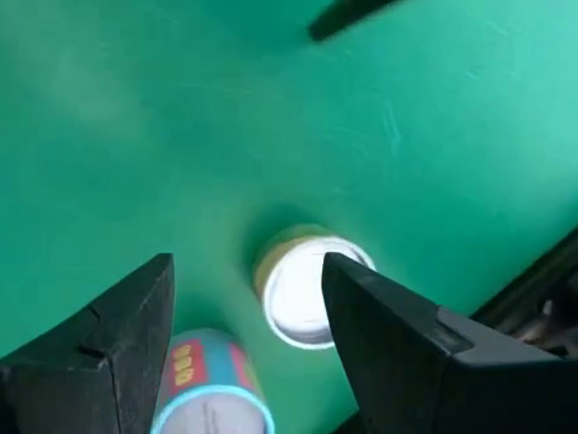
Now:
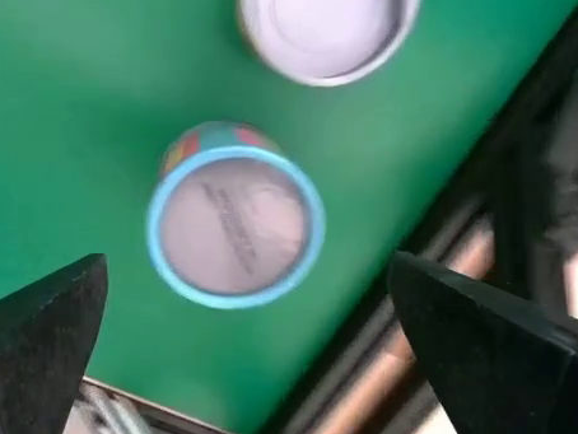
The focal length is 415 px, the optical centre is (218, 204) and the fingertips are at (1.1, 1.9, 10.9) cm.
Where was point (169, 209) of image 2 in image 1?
[171, 417]
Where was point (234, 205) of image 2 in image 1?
[215, 421]
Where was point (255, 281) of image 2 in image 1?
out of view
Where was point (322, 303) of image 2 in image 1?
out of view
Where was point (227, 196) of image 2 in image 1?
[212, 414]
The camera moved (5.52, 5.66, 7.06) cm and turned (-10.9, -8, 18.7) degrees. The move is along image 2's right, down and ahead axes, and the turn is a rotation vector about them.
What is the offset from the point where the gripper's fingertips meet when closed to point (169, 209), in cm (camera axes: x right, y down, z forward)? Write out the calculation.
Same point in image 1: (171, 417)
Lens distortion: small
Without the rotation = (171, 417) rotated by (10.9, 8, -18.7) degrees = (283, 321)
Disparity in x = 283 - 169 = 114 px
Pixels from centre = 283 - 218 = 65 px
Depth = (focal length * move right - pixels from centre * move ahead) / disparity = (415 * 5.52 - 65 * 7.06) / 114 = (2290.8 - 458.9) / 114 = 1831.9 / 114 = 16.1 cm
Right of the camera = (x - centre x) * depth / focal length = (169 - 218) * 16.1 / 415 = -1.9 cm
Down from the camera = (y - centre y) * depth / focal length = (209 - 204) * 16.1 / 415 = 0.2 cm
Offset = (right, down, depth) - fingertips = (-1.9, 0.2, 16.1) - (1.1, 1.9, 10.9) = (-3.0, -1.7, 5.2) cm
Between the fingers? no
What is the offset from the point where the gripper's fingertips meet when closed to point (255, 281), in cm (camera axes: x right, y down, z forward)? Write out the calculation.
Same point in image 1: out of view, so can't triangulate
Estimated depth ≈ 16.7 cm
Right of the camera = (x - centre x) * depth / focal length = (255 - 218) * 16.7 / 415 = 1.5 cm
Down from the camera = (y - centre y) * depth / focal length = (281 - 204) * 16.7 / 415 = 3.1 cm
Offset = (right, down, depth) - fingertips = (1.5, 3.1, 16.7) - (1.1, 1.9, 10.9) = (0.4, 1.2, 5.8) cm
Between the fingers? no
